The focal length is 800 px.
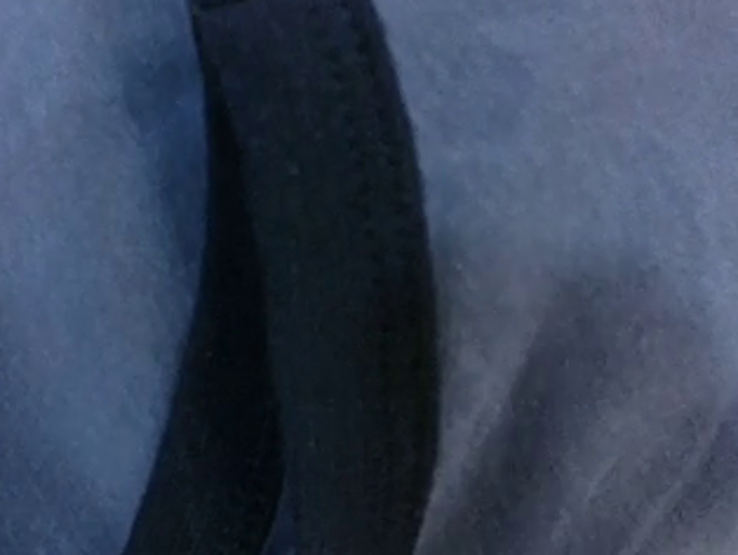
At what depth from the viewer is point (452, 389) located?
3.72 inches

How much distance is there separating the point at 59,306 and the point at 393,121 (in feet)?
0.17

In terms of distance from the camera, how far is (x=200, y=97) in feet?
0.34

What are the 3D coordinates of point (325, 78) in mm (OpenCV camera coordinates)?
(-5, -25, 98)

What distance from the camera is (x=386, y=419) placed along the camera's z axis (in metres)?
0.10

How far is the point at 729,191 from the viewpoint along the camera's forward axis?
0.296ft

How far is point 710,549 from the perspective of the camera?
3.57 inches

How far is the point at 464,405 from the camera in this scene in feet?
0.31

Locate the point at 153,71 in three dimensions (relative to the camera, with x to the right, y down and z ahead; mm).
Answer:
(-29, -28, 103)

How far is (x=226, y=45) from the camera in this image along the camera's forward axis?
0.10m

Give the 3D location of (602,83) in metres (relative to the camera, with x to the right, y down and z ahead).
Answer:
(0.028, -0.024, 0.092)

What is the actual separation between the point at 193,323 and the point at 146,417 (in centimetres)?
1.4

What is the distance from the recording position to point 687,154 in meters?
0.09

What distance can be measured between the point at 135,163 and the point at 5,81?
0.03 m

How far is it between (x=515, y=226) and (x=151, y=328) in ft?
0.16

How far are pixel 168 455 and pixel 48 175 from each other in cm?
4.2

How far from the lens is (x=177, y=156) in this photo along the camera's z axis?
0.10 m

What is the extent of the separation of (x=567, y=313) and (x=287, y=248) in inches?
1.37
